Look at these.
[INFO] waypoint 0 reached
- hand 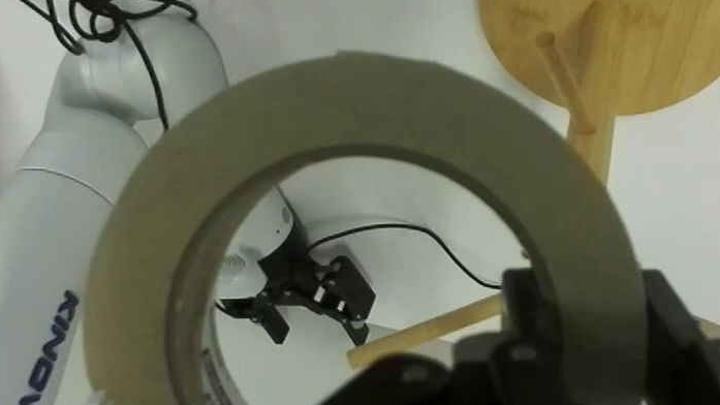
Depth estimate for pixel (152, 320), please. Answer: 0.161 metres
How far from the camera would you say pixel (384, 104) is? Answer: 0.143 metres
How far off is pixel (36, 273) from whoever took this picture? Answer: 0.474 metres
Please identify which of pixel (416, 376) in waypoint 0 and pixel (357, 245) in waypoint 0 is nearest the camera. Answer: pixel (416, 376) in waypoint 0
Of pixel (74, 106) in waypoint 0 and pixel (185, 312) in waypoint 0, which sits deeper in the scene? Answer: pixel (74, 106) in waypoint 0
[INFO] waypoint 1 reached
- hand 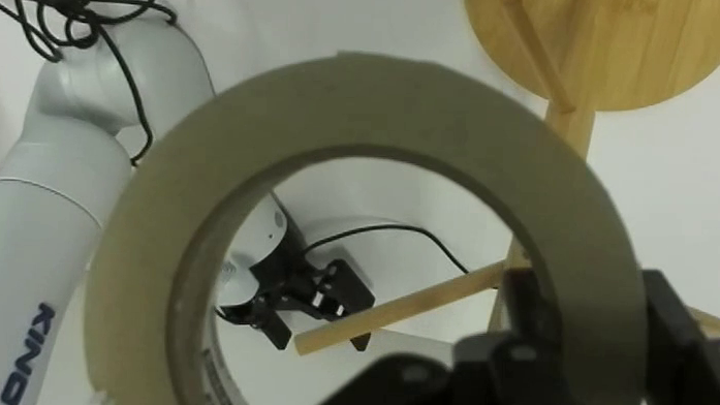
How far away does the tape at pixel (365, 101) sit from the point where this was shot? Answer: 0.145 metres
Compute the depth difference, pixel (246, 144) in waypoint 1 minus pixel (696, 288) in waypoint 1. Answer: -0.434 metres
